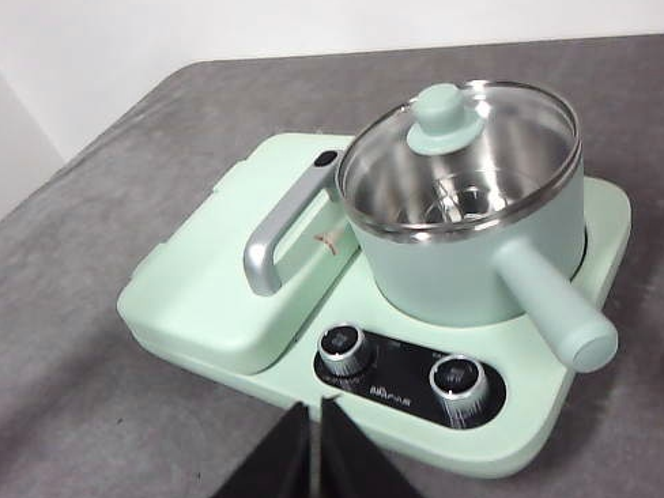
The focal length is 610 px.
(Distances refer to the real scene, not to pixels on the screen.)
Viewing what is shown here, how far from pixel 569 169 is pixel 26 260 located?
0.68m

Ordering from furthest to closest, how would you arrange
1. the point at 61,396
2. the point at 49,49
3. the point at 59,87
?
the point at 59,87 → the point at 49,49 → the point at 61,396

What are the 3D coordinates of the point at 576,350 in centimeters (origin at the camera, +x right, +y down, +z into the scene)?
(12.0, 5.0, 30.5)

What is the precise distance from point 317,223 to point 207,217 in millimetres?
129

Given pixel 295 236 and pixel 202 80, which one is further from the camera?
pixel 202 80

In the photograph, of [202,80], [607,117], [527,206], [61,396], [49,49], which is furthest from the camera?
[49,49]

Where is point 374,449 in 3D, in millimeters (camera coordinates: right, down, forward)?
(7, 32, 97)

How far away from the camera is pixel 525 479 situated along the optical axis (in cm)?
38.3

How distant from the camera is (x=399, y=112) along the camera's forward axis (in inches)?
17.50

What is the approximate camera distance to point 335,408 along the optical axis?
11.9 cm

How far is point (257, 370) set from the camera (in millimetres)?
443

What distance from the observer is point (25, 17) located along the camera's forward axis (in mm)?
1306

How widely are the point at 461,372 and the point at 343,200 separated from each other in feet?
0.43

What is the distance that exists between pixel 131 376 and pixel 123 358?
3.1cm

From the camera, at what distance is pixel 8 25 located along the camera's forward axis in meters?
1.36

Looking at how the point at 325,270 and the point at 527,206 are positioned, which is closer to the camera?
the point at 527,206

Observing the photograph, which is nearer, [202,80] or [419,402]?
[419,402]

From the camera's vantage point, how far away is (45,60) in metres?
1.39

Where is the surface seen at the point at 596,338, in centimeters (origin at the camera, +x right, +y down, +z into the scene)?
(12.9, 4.4, 30.4)

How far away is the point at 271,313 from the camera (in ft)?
1.45

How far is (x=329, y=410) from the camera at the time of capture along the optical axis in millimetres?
118

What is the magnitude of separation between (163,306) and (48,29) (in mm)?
1064

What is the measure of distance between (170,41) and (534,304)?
970 mm
